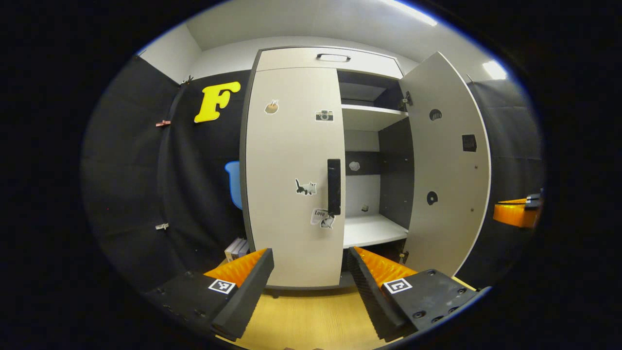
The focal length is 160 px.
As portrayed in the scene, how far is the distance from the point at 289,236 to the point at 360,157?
1.627 ft

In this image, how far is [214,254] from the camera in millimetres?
777

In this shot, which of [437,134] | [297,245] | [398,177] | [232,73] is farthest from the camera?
[232,73]

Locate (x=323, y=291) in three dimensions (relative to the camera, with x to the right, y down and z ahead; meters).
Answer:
(0.056, 0.560, 0.495)

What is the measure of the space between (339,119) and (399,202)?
0.409m

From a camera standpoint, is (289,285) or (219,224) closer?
(289,285)

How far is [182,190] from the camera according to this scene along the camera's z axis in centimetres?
69.6

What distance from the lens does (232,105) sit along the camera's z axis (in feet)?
2.384

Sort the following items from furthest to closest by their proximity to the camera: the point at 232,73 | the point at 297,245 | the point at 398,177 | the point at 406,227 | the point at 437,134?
the point at 232,73 > the point at 398,177 > the point at 406,227 > the point at 297,245 > the point at 437,134

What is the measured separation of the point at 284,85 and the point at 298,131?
170 mm

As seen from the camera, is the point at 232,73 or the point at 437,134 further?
the point at 232,73

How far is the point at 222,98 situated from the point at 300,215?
2.872 ft

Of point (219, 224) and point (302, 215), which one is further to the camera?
point (219, 224)

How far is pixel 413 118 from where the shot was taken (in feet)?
1.221

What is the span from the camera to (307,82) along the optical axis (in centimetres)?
36.7

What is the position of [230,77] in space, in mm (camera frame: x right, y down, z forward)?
(-521, -735, 710)

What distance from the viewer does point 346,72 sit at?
0.382 metres

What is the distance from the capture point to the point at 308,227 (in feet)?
1.282

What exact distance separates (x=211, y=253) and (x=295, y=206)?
0.892m

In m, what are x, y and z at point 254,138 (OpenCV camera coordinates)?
(-0.143, -0.113, 0.370)

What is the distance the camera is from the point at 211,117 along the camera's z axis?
0.709m

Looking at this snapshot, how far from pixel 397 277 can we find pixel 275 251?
0.396 m

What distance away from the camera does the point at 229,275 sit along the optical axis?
8.0 cm
